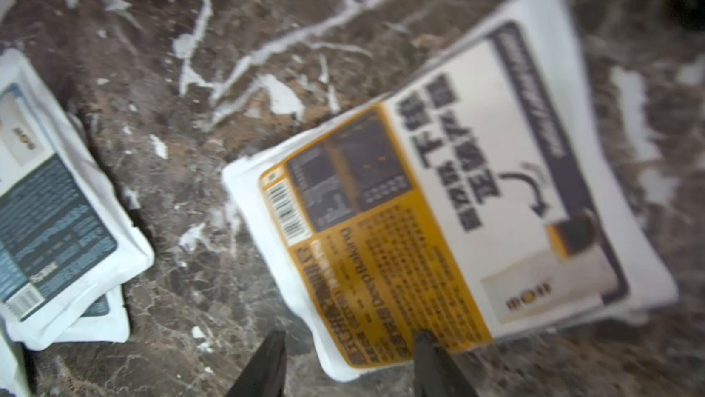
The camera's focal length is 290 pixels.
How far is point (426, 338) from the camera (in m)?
0.09
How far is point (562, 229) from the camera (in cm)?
9.1
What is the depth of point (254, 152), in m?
0.12
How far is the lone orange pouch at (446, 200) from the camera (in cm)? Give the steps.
True size ≈ 12.7 cm
Edge pixels: (269, 267), (600, 142)
Apparent size = √((600 - 269)² + (267 - 142)²) = 354 px
Depth = focal length · true size / apparent size = 290 · 12.7 / 354 = 10.4 cm
